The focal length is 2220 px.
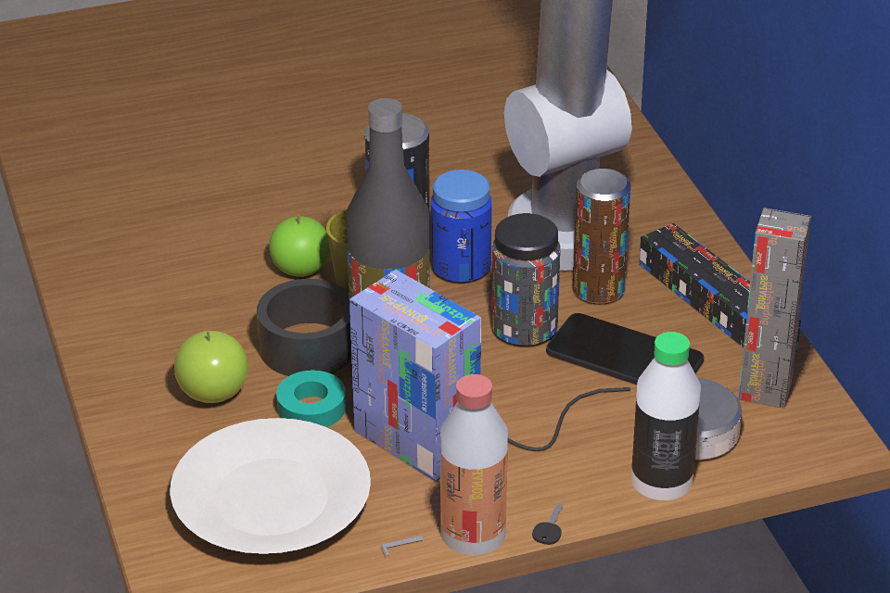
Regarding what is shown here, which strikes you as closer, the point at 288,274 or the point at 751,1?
the point at 288,274

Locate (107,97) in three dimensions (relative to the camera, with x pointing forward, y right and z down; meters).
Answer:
(2.537, -0.386, -0.227)

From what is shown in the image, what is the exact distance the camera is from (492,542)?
6.375 ft

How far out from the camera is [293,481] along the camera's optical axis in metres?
2.016

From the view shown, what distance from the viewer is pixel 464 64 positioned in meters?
2.592

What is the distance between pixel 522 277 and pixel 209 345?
30.3 centimetres

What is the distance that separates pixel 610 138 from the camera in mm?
2206

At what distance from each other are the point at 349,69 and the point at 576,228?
0.502 meters

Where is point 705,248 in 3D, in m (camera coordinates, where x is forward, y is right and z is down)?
(2.240, 0.263, -0.048)

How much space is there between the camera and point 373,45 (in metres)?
2.626

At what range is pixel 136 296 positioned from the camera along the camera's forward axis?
2242 millimetres

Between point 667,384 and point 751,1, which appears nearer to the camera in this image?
point 667,384

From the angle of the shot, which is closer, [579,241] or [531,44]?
[579,241]

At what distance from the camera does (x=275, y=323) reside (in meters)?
2.184

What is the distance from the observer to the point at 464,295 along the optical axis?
2242mm

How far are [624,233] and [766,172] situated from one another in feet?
1.857

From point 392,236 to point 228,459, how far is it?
255 millimetres
